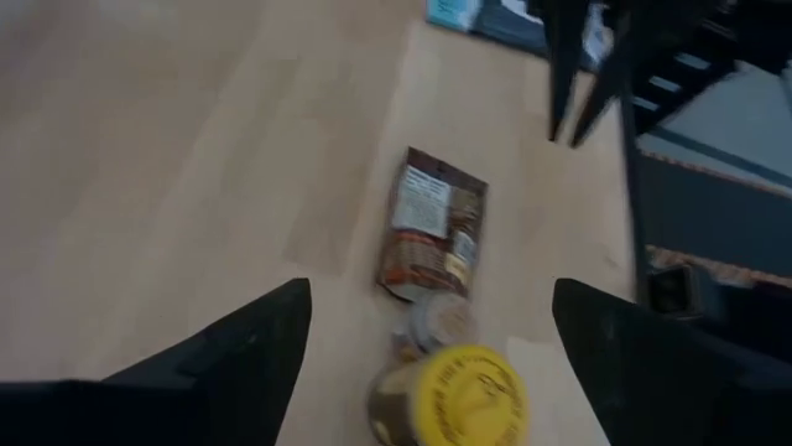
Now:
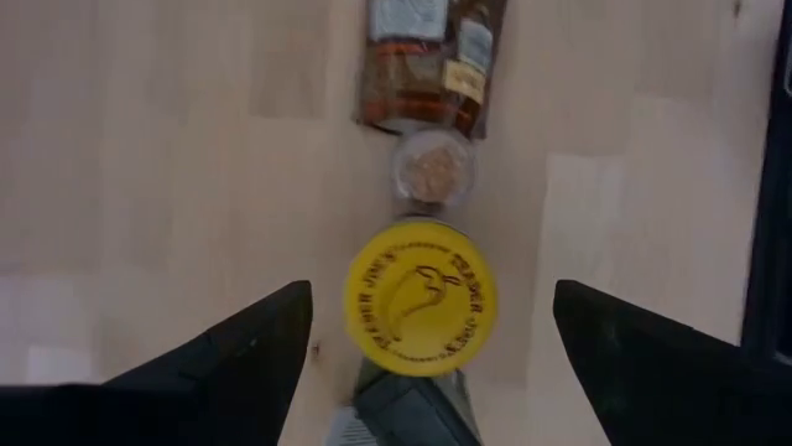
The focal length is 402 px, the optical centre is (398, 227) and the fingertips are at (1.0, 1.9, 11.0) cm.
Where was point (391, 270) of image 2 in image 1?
[461, 375]
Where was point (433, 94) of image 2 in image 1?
[438, 272]
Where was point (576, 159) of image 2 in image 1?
[527, 343]
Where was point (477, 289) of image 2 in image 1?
[515, 397]
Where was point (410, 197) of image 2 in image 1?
[426, 342]
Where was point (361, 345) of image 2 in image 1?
[430, 436]
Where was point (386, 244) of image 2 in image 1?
[454, 355]
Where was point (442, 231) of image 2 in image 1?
[490, 351]
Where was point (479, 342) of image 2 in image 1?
[517, 444]
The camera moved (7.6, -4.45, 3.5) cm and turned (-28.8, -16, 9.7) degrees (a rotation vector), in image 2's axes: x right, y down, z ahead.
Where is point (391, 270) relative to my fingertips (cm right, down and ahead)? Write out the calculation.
Same point in image 1: (461, 375)
Lens distortion: small
Without the rotation = (461, 375) rotated by (28.8, 16, -9.7) degrees = (589, 146)
Parallax in x = 589 - 391 = 198 px
Pixels from centre = 589 - 398 = 191 px
Depth = (focal length × move right - pixels from centre × move ahead) / parallax = (402 × 7.6 - 191 × 3.5) / 198 = (3055.2 - 668.5) / 198 = 2386.7 / 198 = 12.1 cm
Right of the camera = (x - centre x) × depth / focal length = (391 - 398) × 12.1 / 402 = -0.2 cm
Down from the camera = (y - centre y) × depth / focal length = (270 - 227) × 12.1 / 402 = 1.3 cm
From the fingertips = (right, down, depth) - fingertips = (-0.2, 1.3, 12.1) - (1.0, 1.9, 11.0) = (-1.2, -0.6, 1.1) cm
If I closed now, would that point be between the fingertips? maybe
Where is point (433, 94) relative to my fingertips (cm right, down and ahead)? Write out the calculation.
Same point in image 1: (438, 272)
Lens distortion: small
Without the rotation = (438, 272) rotated by (28.8, 16, -9.7) degrees = (558, 36)
Parallax in x = 558 - 433 = 125 px
Pixels from centre = 558 - 398 = 160 px
Depth = (focal length × move right - pixels from centre × move ahead) / parallax = (402 × 7.6 - 160 × 3.5) / 125 = (3055.2 - 560) / 125 = 2495.2 / 125 = 20.0 cm
Right of the camera = (x - centre x) × depth / focal length = (433 - 398) × 20.0 / 402 = 1.7 cm
Down from the camera = (y - centre y) × depth / focal length = (94 - 227) × 20.0 / 402 = -6.6 cm
From the fingertips = (right, down, depth) - fingertips = (1.7, -6.6, 20.0) - (1.0, 1.9, 11.0) = (0.7, -8.5, 9.0) cm
If I closed now, would that point be between the fingertips? no
